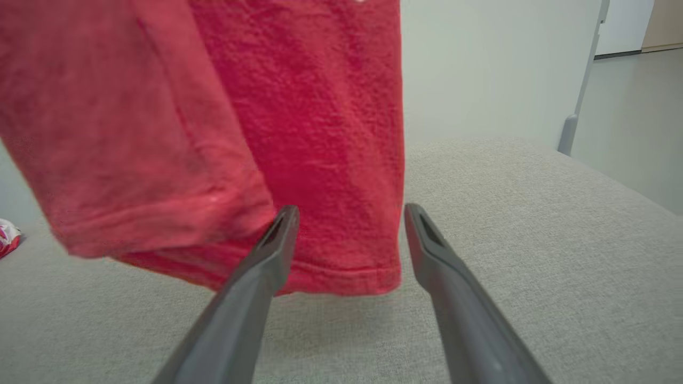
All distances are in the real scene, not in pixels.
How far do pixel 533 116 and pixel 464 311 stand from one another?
95.0 centimetres

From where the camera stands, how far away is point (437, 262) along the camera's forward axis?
3.04 inches

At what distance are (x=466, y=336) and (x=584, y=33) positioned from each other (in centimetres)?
99.3

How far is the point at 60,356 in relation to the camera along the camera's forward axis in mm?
218

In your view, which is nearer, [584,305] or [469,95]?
[584,305]

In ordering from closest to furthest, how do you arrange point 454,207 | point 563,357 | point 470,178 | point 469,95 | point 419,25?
point 563,357 → point 454,207 → point 470,178 → point 419,25 → point 469,95

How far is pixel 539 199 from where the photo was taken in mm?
297

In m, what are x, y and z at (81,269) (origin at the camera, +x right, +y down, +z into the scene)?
(-0.321, 0.095, 0.311)

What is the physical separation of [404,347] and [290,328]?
89mm

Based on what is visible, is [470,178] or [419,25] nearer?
[470,178]

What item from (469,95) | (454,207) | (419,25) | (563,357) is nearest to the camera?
(563,357)

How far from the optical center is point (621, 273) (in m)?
0.205

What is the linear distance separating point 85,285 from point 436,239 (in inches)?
15.29

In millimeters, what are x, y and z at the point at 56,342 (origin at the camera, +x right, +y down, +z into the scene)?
(-267, 141, 230)

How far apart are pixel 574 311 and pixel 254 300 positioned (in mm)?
237

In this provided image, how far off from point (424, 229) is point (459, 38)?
2.489 ft

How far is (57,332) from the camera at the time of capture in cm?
23.8

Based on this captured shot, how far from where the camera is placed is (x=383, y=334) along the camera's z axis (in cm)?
19.7

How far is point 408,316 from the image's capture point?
0.673ft

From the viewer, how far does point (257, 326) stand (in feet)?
0.230

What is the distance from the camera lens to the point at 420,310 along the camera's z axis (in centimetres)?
20.7

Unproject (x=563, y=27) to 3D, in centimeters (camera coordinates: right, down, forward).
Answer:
(58.7, -43.5, 66.8)
